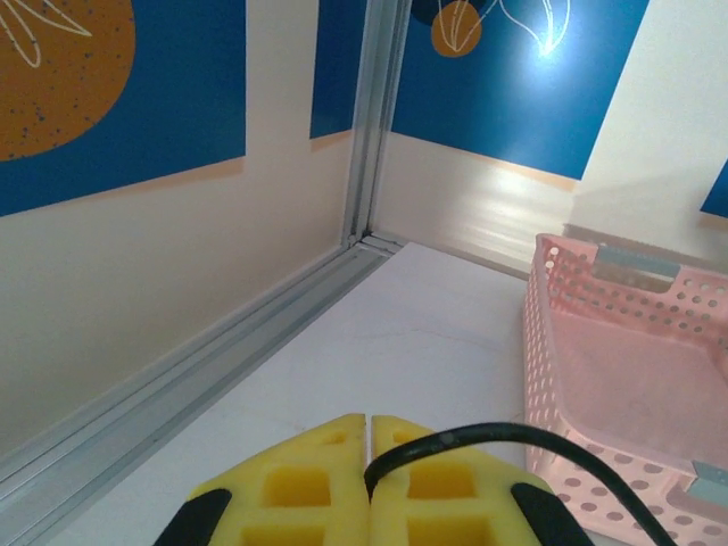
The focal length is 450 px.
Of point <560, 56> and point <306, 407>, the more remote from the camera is point <560, 56>.
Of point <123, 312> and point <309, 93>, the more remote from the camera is point <309, 93>.
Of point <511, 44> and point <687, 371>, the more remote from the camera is point <511, 44>.
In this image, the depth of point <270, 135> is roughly 441 millimetres.
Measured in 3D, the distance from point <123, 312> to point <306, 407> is 166 millimetres.
